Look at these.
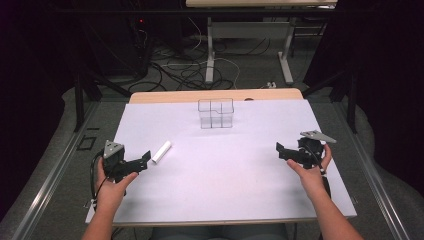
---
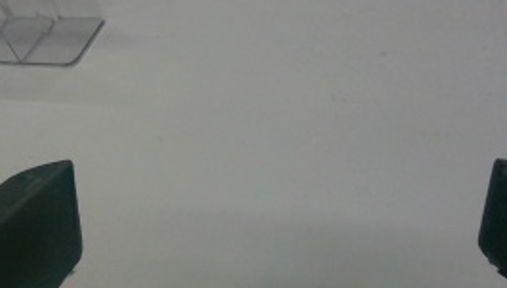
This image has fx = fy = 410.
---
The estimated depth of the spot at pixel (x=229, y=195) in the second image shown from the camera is 20.8 cm.
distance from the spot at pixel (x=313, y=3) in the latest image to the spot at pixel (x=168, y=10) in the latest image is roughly 11.1 cm
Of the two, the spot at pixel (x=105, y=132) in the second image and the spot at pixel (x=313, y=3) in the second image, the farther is the spot at pixel (x=313, y=3) in the second image.
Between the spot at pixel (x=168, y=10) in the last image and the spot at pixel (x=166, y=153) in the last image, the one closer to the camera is the spot at pixel (x=166, y=153) in the last image.
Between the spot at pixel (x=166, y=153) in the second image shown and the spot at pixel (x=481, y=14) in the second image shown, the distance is 23.5 cm.
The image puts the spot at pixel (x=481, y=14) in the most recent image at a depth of 29.1 cm.
